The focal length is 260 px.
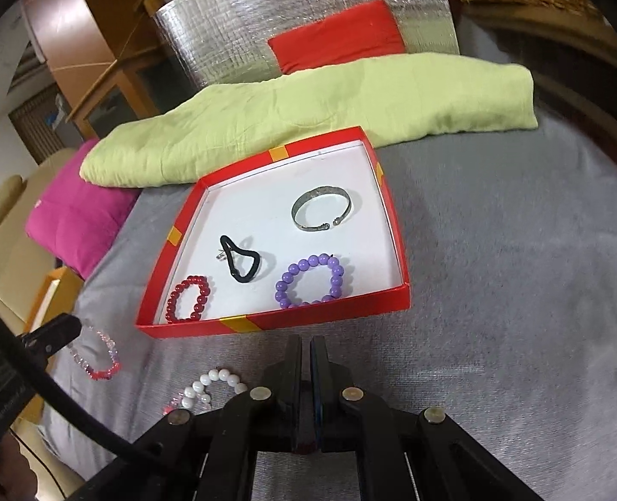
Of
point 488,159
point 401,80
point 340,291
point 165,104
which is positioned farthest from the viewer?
point 165,104

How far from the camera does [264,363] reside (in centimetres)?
18.4

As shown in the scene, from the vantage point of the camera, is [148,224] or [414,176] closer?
[414,176]

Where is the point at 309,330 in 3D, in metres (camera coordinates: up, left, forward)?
(-0.060, -0.001, 0.191)

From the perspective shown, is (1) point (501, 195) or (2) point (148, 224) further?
(2) point (148, 224)

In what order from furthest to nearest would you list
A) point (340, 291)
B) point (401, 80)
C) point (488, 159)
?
1. point (401, 80)
2. point (488, 159)
3. point (340, 291)

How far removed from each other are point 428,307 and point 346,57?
0.765m

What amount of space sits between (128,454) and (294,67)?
92.8 centimetres

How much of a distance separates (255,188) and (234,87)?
0.441 m

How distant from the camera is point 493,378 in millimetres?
122

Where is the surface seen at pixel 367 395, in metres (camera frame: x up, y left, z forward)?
(-0.046, -0.019, 0.074)

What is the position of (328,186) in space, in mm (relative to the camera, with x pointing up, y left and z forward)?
(70, -21, 282)

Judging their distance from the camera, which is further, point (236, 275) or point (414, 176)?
point (414, 176)

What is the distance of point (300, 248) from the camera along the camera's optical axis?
24.7 cm

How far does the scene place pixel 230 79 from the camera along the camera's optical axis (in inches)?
32.72

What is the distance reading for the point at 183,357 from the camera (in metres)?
0.212

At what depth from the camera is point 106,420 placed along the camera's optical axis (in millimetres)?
186

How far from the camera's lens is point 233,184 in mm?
394

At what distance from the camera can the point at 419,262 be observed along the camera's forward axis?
199 mm

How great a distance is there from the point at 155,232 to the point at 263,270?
10.53 inches

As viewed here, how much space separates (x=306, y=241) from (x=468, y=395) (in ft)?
0.621

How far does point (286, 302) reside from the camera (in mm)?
205

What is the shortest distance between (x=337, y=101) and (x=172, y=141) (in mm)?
291
